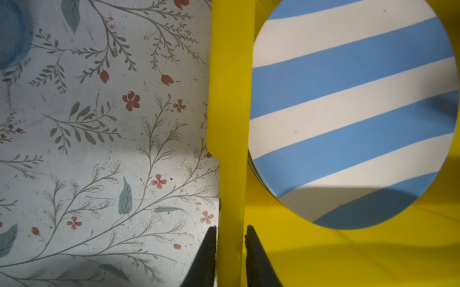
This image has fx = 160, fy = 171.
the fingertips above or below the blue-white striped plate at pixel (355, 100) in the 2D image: below
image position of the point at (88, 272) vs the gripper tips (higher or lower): lower
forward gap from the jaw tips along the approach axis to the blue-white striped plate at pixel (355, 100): 0.078 m
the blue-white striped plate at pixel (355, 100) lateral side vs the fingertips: right
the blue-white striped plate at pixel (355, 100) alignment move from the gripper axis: right 0.110 m, then up 0.056 m
